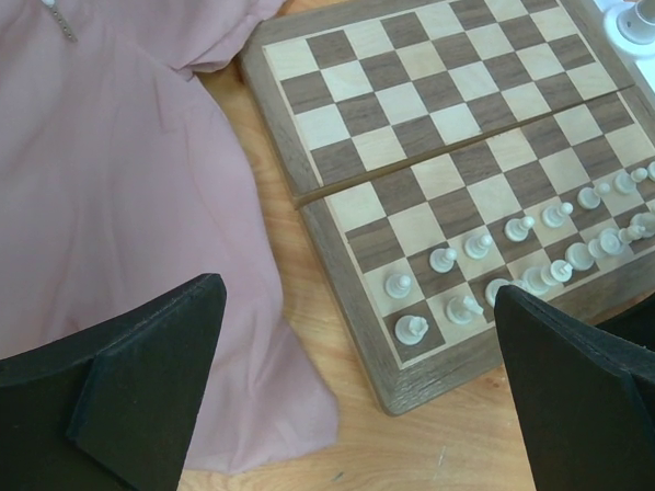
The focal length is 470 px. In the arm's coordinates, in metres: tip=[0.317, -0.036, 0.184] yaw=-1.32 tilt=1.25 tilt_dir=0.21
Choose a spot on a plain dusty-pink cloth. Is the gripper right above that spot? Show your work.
Plain dusty-pink cloth: pixel (72, 194)
Going straight down, the gripper lands at: (327, 357)
Offset right in the picture ≈ -0.134 m
Offset up in the picture ≈ 0.063 m
Picture right, in the arm's axes = (cos(yaw), sin(yaw)) = (cos(-1.32), sin(-1.32)) = (0.248, -0.969)
Picture up, in the arm's axes = (-sin(yaw), cos(yaw)) = (0.969, 0.248)
Move = offset right × picture right + offset up × picture up = -0.134 × (0.248, -0.969) + 0.063 × (0.969, 0.248) = (0.028, 0.145) m
Target = tip + move = (0.317, -0.036) + (0.028, 0.145) = (0.345, 0.109) m
Distance to move = √(0.028² + 0.145²) = 0.148 m
Lined up (within 0.02 m)? 0.148 ≥ 0.02, so no
